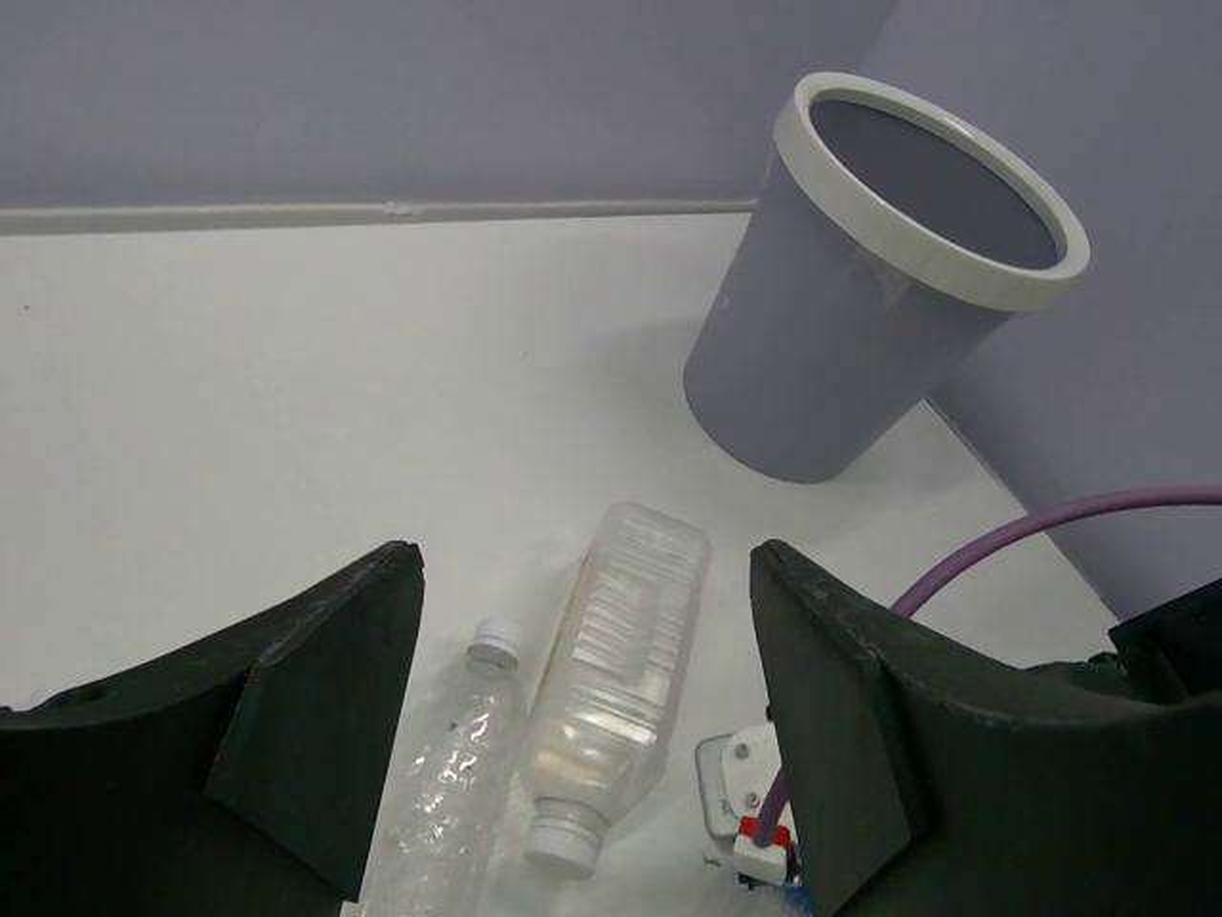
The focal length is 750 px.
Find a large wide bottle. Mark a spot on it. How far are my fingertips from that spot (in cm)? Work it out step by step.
Where the fingertips would meet: pixel (586, 551), depth ~ 14.9 cm
Large wide bottle: pixel (613, 679), depth ~ 43.0 cm
Forward = object depth - fingertip depth = 43.0 - 14.9 = 28.1 cm
Right of the fingertips ~ 0.4 cm
Down from the fingertips ~ 10.4 cm
Straight-line distance = sqrt(forward**2 + right**2 + down**2) = sqrt(28.1**2 + 0.4**2 + 10.4**2) = 30.0 cm
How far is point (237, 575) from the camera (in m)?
0.465
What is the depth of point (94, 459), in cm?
47.7
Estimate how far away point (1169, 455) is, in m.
0.717
